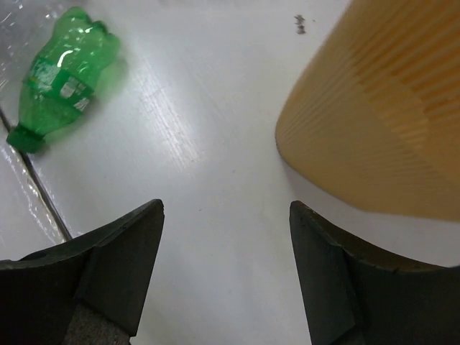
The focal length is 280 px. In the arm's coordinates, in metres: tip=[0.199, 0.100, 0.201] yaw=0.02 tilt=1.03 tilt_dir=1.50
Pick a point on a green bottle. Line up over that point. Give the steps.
Green bottle: at (60, 83)
Spot straight below the gripper: (207, 211)
Error right in the image ≈ -0.153 m
Error up in the image ≈ 0.124 m
Image right, in the arm's axes = (cos(yaw), sin(yaw)) = (cos(0.02), sin(0.02)) = (1.000, 0.020)
Image up, in the arm's axes = (-sin(yaw), cos(yaw)) = (-0.020, 1.000)
Move = error right * image right + error up * image up = -0.153 * (1.000, 0.020) + 0.124 * (-0.020, 1.000) = (-0.155, 0.121) m
New position = tip + move = (0.199, 0.100) + (-0.155, 0.121) = (0.044, 0.221) m
Distance to move = sqrt((-0.155)^2 + 0.121^2) = 0.197 m
Lined up already (within 0.02 m)? 0.197 >= 0.02, so no
